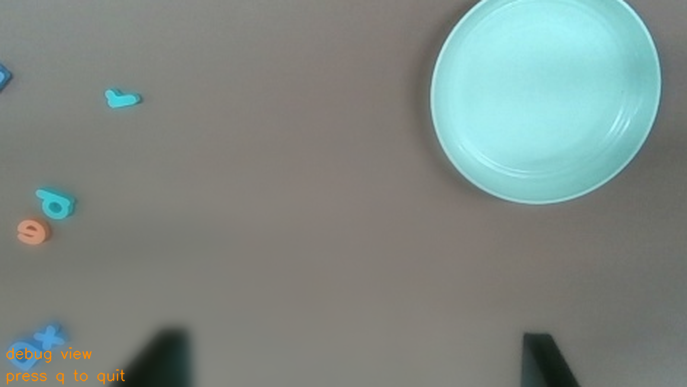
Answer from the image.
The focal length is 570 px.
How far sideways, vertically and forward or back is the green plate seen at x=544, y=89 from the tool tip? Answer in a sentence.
That's 14.4 cm right, 6.4 cm up and 34.9 cm forward.
